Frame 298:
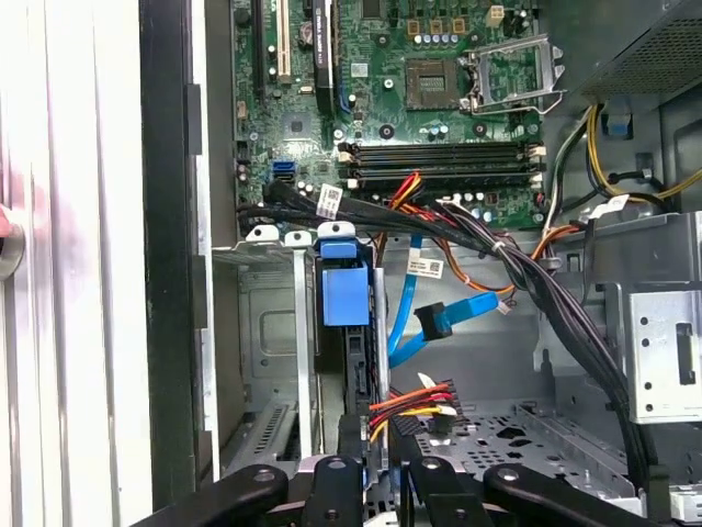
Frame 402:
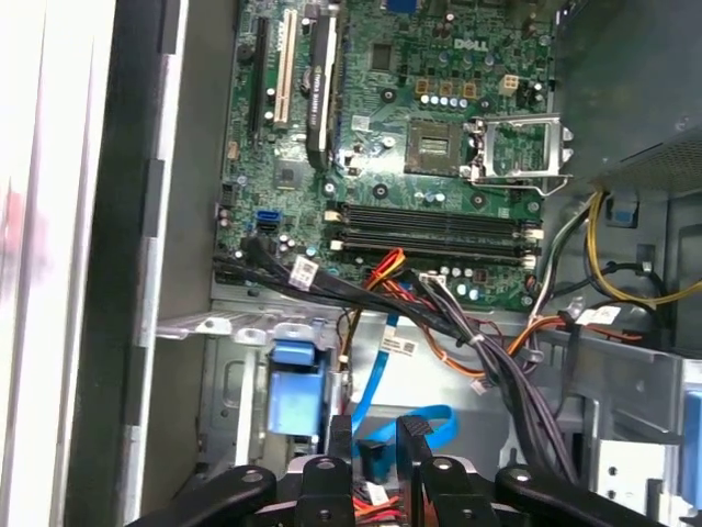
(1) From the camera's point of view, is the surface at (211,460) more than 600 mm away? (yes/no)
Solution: no
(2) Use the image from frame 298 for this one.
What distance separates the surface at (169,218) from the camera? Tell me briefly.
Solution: Somewhere near 183 mm.
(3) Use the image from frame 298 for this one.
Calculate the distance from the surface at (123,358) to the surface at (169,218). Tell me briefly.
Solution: Best guess: 226 mm.
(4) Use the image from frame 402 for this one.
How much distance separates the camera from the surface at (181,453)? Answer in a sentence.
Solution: That's 286 mm.
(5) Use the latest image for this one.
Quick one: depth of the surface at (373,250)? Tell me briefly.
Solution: Approximately 313 mm.
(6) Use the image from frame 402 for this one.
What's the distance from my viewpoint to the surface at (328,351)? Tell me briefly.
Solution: Estimated at 198 mm.
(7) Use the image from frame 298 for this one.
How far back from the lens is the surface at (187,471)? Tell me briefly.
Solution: Looks like 180 mm.
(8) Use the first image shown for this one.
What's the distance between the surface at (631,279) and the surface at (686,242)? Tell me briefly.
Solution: Straight line: 43 mm.
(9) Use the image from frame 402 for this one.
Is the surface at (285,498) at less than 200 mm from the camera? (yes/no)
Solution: yes
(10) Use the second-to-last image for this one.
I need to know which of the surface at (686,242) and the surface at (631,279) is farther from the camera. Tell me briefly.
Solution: Farther: the surface at (631,279)
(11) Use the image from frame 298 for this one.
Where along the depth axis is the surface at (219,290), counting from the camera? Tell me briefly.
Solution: 290 mm from the camera.
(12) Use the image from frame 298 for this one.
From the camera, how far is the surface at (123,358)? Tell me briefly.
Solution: Depth: 356 mm.
